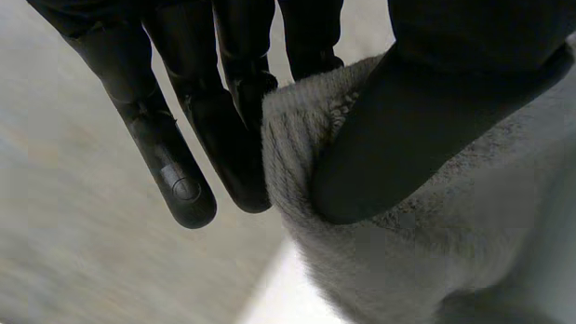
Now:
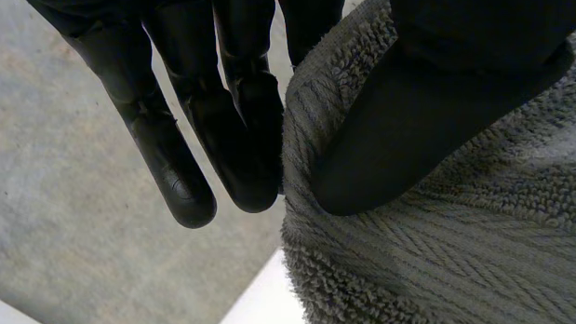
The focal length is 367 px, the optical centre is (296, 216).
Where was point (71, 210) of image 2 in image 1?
[97, 263]
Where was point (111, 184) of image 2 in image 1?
[127, 237]
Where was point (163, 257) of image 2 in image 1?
[175, 291]
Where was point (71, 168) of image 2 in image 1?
[93, 229]
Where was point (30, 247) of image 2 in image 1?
[66, 296]
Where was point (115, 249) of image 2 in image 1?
[136, 289]
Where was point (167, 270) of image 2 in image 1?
[179, 301]
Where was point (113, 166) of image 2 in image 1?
[128, 222]
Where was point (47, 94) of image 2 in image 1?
[69, 172]
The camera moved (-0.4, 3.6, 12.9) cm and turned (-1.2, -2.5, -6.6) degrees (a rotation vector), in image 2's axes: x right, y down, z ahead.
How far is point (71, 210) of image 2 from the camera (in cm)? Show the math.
Same point in image 1: (97, 263)
Lens distortion: small
With the camera's turn undone = (97, 263) rotated by (1.2, 2.5, 6.6) degrees = (114, 233)
Shift in x = 114 - 71 = 43 px
Pixels from centre = 114 - 296 = -182 px
Depth = (focal length × move right - pixels from centre × move ahead) / shift = (367 × (-0.4) - (-182) × 12.9) / 43 = (-146.8 - (-2347.8)) / 43 = 2201 / 43 = 51.2 cm
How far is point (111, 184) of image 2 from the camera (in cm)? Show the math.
Same point in image 1: (127, 237)
Lens distortion: small
With the camera's turn undone = (127, 237) rotated by (1.2, 2.5, 6.6) degrees = (145, 211)
Shift in x = 145 - 111 = 34 px
Pixels from centre = 145 - 296 = -151 px
Depth = (focal length × move right - pixels from centre × move ahead) / shift = (367 × (-0.4) - (-151) × 12.9) / 34 = (-146.8 - (-1947.9)) / 34 = 1801.1 / 34 = 53.0 cm
